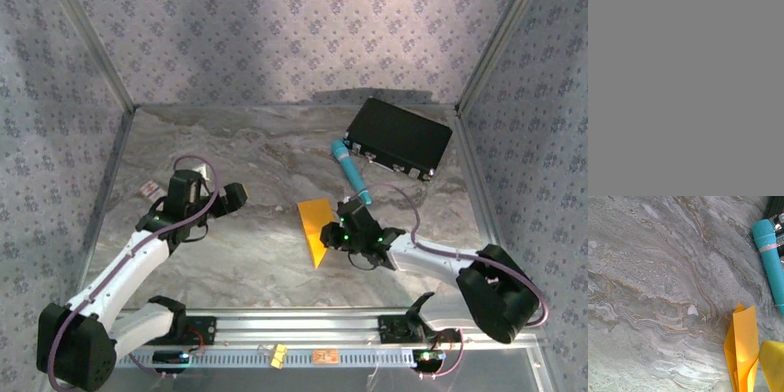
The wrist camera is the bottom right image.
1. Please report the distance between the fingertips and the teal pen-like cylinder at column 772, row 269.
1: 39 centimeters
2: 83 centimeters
1
